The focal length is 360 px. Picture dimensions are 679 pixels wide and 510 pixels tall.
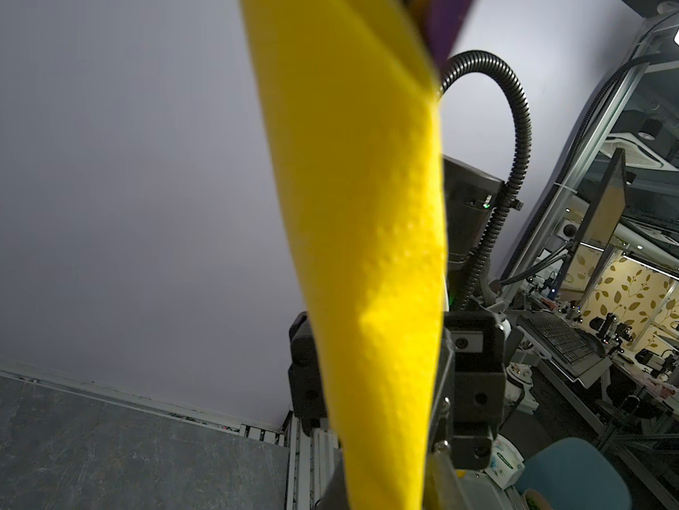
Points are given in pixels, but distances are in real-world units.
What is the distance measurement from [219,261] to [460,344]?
561mm

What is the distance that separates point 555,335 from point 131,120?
83.1 cm

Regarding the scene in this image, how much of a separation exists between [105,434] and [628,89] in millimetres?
1021

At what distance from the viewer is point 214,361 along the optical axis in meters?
0.705

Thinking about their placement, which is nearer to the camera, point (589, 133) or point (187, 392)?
point (589, 133)

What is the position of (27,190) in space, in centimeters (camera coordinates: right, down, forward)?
(-45.5, -8.7, 60.7)

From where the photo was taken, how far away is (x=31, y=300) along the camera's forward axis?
2.128 feet

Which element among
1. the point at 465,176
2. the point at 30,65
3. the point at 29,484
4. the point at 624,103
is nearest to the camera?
the point at 465,176

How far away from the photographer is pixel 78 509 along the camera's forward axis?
1.590ft

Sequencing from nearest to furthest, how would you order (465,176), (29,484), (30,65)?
(465,176) → (29,484) → (30,65)

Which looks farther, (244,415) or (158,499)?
(244,415)

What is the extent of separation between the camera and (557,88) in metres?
0.607

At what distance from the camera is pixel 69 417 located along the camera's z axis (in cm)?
59.4

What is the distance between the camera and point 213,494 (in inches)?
21.98

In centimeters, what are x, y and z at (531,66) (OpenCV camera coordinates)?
(33.0, -30.1, 59.4)

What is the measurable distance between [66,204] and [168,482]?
421 mm

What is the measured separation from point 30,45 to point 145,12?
15.5cm

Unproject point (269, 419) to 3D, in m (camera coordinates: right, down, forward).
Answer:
(-0.141, 0.320, 0.762)

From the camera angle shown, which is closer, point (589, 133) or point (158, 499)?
point (158, 499)

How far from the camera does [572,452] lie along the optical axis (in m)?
1.229

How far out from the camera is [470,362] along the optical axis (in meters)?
0.163

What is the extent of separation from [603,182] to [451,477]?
1.921 feet

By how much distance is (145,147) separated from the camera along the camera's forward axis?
600 mm
